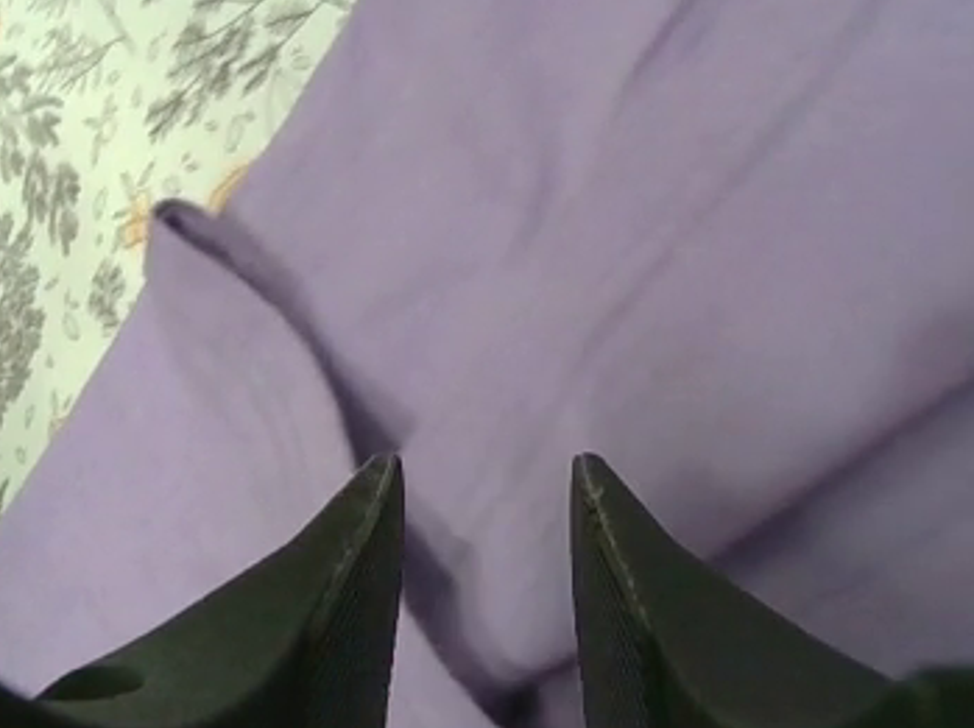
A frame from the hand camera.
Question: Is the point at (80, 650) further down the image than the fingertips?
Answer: yes

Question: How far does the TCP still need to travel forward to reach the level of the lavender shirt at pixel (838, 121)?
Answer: about 7.1 centimeters

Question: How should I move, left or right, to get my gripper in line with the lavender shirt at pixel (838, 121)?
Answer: right

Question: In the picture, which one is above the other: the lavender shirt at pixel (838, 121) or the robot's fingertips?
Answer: the lavender shirt at pixel (838, 121)

